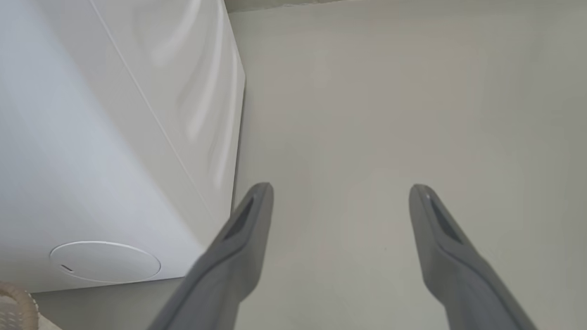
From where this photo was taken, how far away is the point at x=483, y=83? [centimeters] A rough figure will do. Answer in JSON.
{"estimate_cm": 64}
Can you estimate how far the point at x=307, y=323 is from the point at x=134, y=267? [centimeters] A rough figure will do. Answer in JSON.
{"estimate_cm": 21}
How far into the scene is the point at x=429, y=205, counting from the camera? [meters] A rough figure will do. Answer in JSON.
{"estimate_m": 0.09}
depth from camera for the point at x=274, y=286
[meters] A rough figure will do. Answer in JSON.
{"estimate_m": 0.44}
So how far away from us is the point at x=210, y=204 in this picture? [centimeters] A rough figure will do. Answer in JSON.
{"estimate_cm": 42}
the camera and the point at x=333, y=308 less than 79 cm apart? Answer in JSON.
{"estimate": true}
